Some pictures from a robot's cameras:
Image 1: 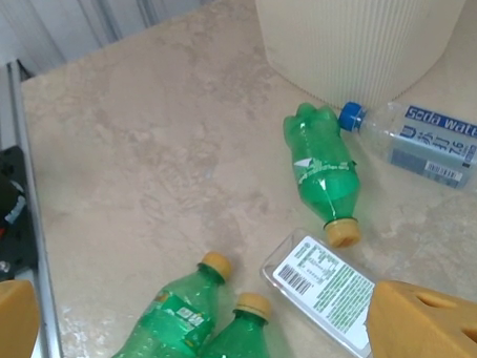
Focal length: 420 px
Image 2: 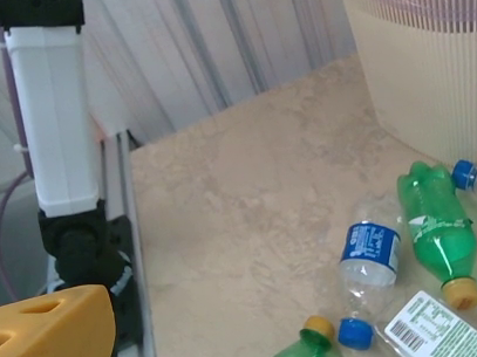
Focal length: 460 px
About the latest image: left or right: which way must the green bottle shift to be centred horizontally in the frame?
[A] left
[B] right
A
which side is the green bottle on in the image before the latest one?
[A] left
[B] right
B
